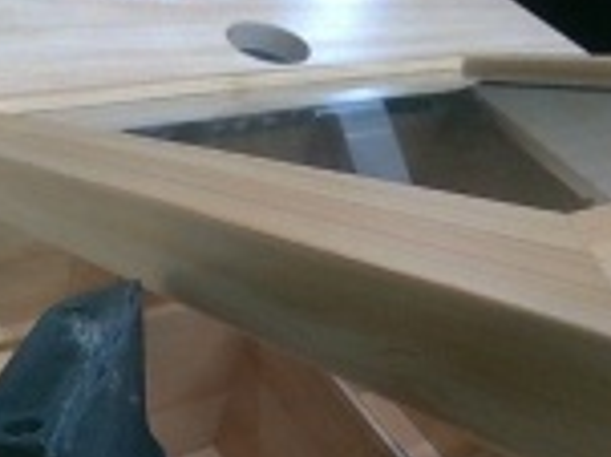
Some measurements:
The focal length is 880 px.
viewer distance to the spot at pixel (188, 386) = 9.4 in.
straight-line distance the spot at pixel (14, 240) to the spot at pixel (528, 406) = 8.7 in.
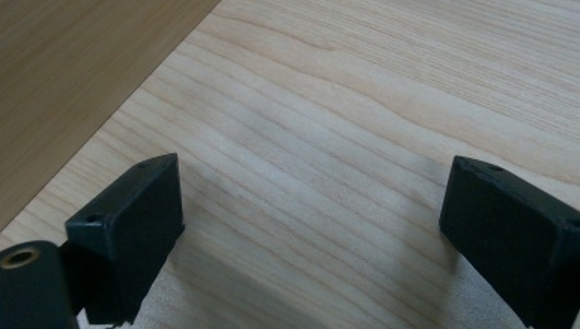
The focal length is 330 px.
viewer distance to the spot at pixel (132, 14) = 4.3 in.
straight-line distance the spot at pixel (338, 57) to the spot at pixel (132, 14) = 3.1 in.
